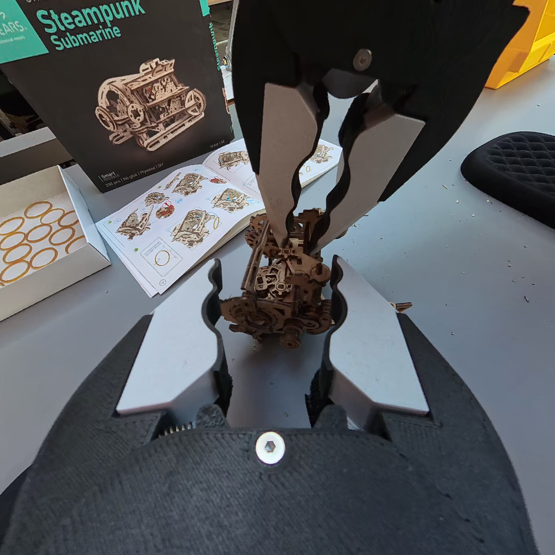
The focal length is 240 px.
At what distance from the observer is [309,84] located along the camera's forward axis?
95mm

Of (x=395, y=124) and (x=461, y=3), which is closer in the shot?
(x=461, y=3)

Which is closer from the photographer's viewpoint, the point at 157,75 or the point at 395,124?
the point at 395,124

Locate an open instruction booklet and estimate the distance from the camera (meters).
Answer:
(183, 225), 0.256 meters

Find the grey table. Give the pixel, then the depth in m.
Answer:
(441, 303), 0.198 m

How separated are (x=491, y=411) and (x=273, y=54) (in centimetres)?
22.8

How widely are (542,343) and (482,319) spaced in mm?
38

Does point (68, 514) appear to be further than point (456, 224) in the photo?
No

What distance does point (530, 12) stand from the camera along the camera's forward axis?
319 mm

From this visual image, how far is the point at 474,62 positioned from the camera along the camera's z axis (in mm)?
83

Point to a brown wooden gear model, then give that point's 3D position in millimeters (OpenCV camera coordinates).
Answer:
(279, 290), at (2, 8, 146)

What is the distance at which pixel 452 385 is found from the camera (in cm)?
6.6

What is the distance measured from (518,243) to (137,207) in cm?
39.8

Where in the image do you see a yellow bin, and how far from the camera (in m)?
(532, 39), 0.332 m

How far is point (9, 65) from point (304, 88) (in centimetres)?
28.1

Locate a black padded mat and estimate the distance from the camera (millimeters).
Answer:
(525, 175), 246 millimeters

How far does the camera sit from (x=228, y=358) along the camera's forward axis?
0.185 m

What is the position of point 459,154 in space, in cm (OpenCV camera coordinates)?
(23.2, -15.8, 30.8)

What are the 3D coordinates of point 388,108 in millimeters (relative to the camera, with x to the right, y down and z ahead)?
(47, -71, 102)

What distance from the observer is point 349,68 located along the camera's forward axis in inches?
3.39

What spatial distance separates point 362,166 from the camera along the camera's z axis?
0.116 metres

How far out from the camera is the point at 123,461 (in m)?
0.048
